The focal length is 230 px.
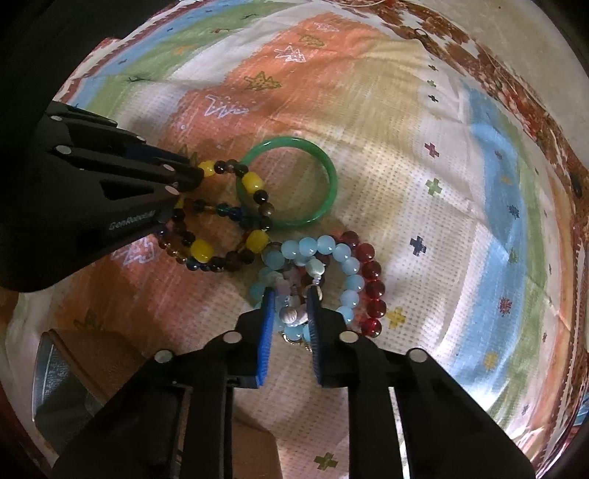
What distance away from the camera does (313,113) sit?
0.579 ft

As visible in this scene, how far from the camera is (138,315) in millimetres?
121

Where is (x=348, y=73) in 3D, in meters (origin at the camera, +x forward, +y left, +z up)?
(0.208, -0.064, 0.198)

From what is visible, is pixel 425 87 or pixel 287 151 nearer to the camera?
pixel 287 151

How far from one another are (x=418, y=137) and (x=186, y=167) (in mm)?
211

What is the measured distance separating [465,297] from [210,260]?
0.199 meters

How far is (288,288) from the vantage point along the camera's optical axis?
129mm

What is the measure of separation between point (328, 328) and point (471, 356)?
167 mm

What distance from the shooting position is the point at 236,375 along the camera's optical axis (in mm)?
63

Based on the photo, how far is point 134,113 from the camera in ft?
0.495

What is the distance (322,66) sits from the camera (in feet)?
0.676

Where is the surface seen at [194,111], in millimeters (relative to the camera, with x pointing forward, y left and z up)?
(158, 86, 112)

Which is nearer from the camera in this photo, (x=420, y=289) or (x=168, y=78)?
(x=420, y=289)

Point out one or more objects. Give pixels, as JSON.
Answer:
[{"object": "metal tin", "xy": [63, 387]}, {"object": "red bracelet", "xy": [372, 284]}, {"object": "pale-blue bracelet", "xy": [325, 244]}]

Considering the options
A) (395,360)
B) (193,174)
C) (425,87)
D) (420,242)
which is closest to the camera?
(395,360)

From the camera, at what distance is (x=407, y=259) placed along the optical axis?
0.151 metres

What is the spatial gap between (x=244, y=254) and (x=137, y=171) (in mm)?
79

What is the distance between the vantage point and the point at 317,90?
0.624ft
